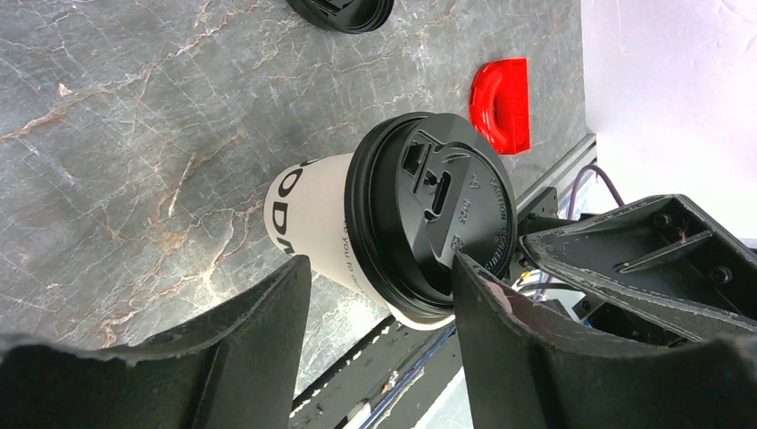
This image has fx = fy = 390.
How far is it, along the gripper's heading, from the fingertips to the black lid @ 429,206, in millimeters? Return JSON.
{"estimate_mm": 20}
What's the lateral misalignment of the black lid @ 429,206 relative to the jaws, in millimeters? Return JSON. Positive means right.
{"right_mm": 20}
